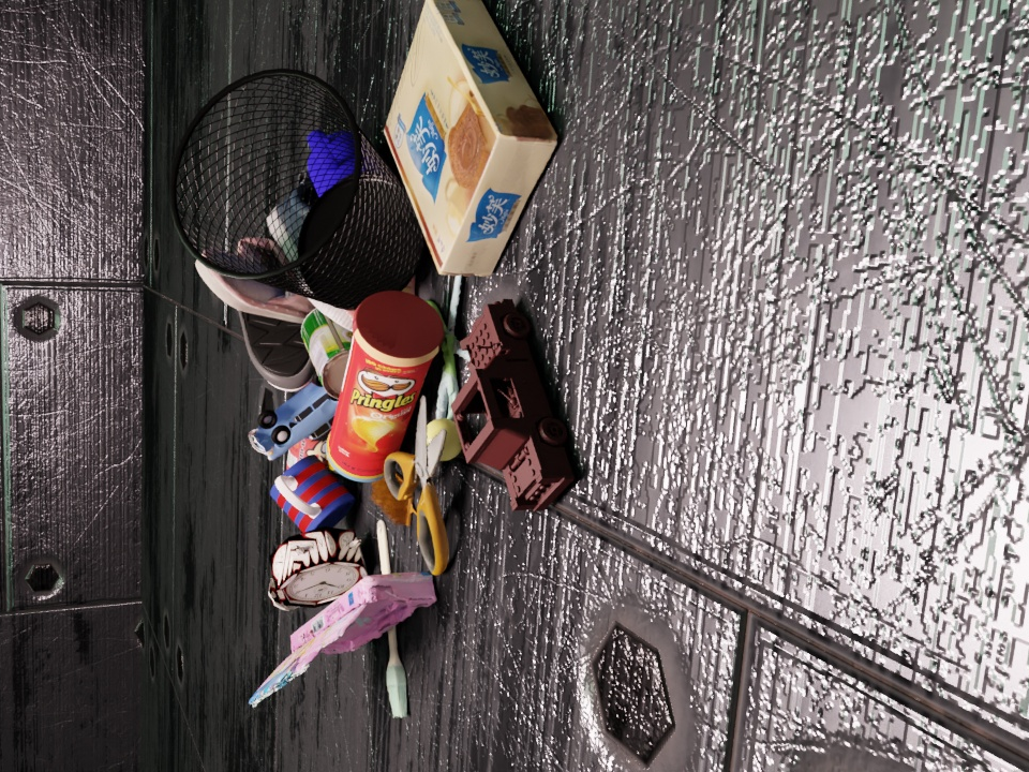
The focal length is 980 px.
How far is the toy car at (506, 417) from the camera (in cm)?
79.4
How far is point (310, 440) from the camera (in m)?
1.232
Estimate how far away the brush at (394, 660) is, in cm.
110.5
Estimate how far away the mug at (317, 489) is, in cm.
119.5
